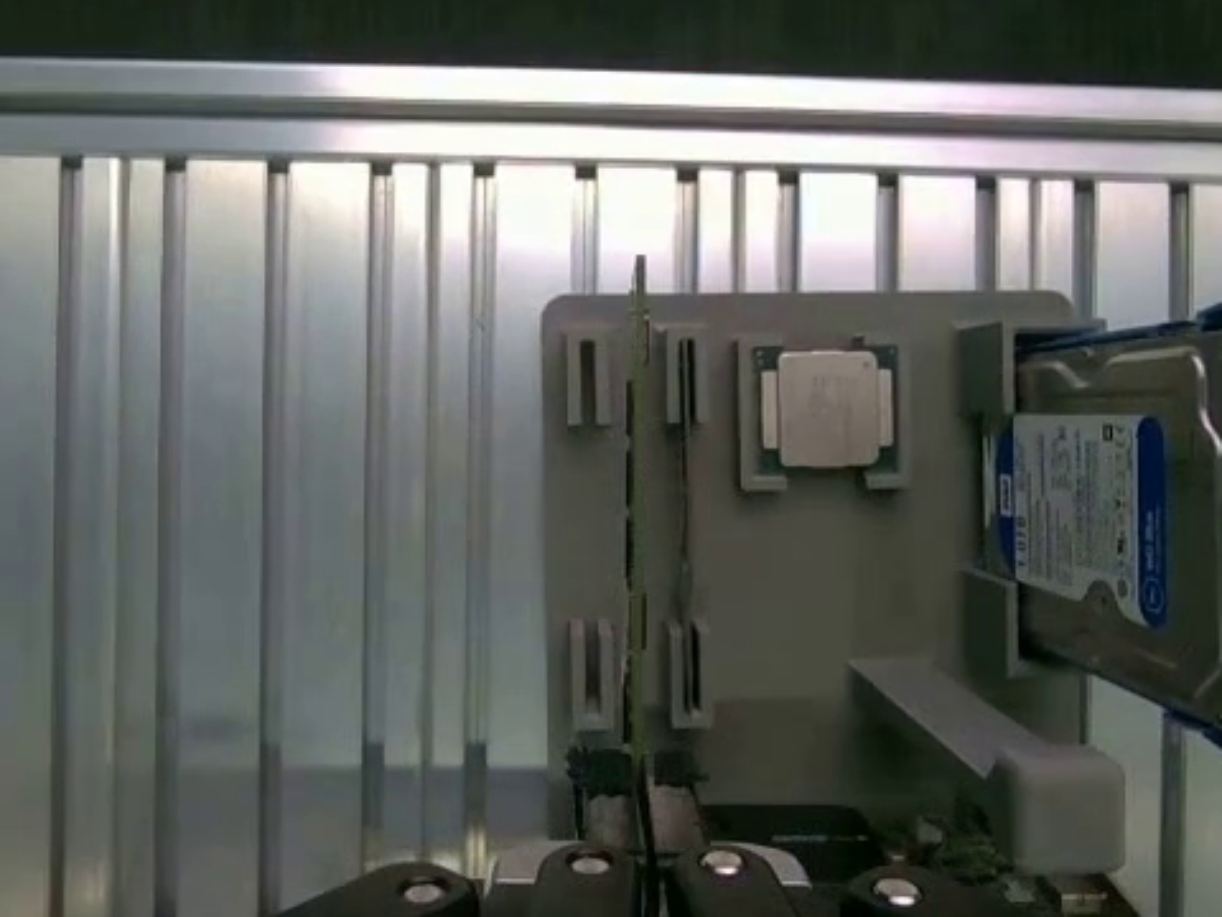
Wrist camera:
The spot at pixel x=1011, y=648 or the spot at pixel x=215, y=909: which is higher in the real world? the spot at pixel x=1011, y=648
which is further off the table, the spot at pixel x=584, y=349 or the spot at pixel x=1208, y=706 the spot at pixel x=1208, y=706
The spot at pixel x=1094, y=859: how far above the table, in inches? around 5.5 inches
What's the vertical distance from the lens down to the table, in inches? around 15.2 inches
